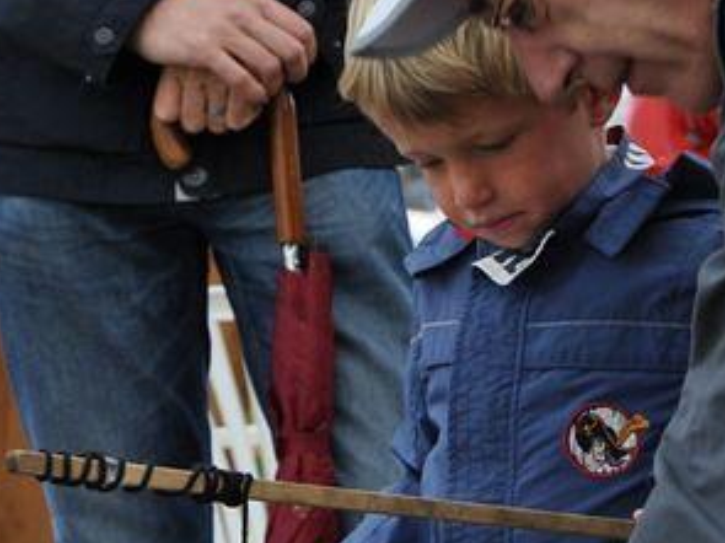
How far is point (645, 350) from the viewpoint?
302 centimetres

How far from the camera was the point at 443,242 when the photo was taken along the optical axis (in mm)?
3244

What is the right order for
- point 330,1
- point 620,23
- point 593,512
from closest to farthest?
1. point 620,23
2. point 593,512
3. point 330,1

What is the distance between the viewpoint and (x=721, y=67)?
212 centimetres

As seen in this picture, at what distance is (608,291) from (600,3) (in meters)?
0.94

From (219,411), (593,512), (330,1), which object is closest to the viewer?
(593,512)

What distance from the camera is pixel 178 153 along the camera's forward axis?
11.8ft

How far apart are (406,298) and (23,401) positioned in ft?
1.75

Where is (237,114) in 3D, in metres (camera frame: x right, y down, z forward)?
(-0.16, -0.20, 3.56)

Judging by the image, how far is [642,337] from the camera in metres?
3.03

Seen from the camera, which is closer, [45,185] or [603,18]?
[603,18]

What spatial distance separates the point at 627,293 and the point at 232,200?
31.1 inches

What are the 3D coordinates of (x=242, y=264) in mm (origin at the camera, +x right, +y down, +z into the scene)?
(-159, -10, 3725)

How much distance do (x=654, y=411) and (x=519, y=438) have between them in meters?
0.15

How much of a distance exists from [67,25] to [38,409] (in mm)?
535

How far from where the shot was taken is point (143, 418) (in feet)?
12.2

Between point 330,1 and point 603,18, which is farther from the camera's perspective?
point 330,1

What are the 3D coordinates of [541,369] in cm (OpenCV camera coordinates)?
(20, 11, 307)

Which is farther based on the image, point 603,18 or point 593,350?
point 593,350

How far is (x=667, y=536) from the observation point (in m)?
1.87

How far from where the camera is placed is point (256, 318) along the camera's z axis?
376cm

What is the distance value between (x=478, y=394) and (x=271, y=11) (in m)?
0.69

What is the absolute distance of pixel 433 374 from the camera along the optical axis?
3190 mm
